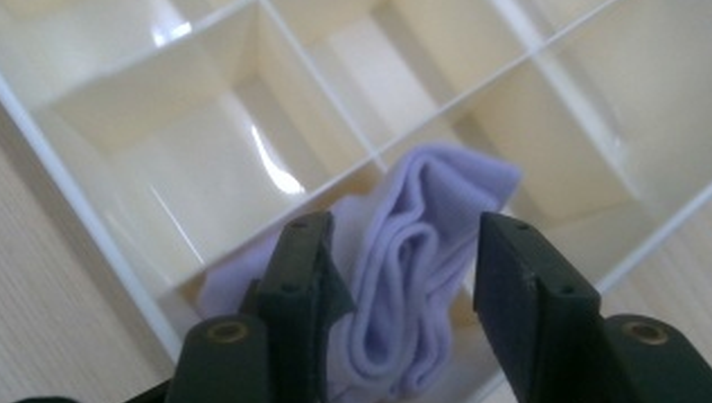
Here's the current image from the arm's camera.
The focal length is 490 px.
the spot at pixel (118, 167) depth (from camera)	17.0 centimetres
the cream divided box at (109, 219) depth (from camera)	16.6 centimetres
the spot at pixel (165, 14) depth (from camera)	18.3 centimetres
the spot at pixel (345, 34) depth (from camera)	19.5 centimetres
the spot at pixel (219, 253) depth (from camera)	16.9 centimetres
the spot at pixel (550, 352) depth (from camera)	7.1 centimetres
